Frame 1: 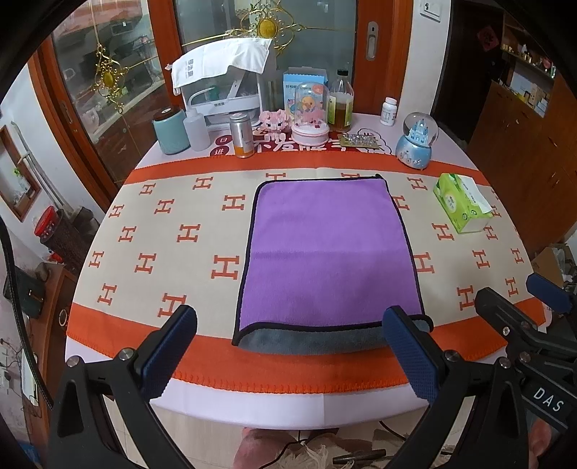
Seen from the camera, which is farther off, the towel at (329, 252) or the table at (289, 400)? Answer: towel
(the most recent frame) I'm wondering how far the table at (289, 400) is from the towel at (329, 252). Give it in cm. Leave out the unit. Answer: 24.0
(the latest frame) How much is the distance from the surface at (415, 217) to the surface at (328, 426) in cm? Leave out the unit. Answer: 41.7
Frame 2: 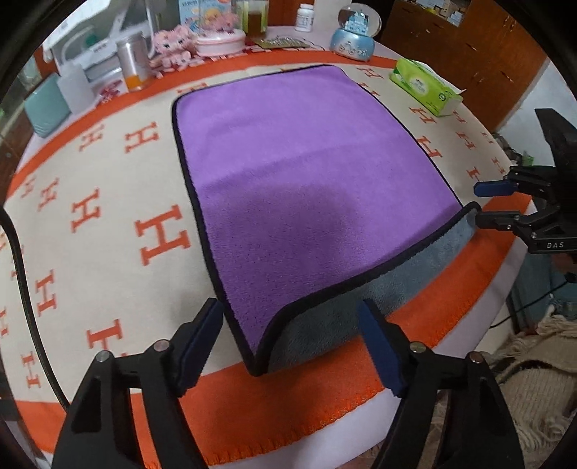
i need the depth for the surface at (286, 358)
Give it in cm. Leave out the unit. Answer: 12.8
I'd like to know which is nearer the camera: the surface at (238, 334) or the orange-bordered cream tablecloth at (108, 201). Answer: surface at (238, 334)
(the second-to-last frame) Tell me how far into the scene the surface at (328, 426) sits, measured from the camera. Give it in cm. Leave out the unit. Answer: 22.2
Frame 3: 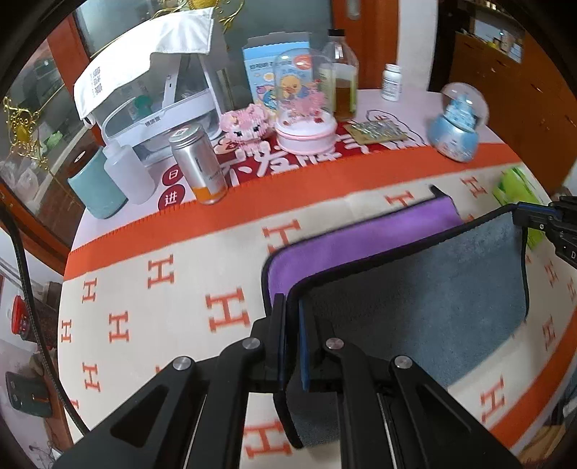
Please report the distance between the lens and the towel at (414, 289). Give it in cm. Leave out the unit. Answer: 16.1
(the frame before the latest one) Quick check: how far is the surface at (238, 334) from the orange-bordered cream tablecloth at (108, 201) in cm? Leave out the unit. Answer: 18.7
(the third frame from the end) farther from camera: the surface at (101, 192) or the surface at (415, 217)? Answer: surface at (101, 192)
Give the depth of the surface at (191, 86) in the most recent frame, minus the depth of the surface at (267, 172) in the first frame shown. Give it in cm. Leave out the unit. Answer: -19.5
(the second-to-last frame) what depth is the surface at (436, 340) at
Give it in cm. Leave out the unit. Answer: 15.7
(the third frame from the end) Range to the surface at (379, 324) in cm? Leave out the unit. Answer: 27.9
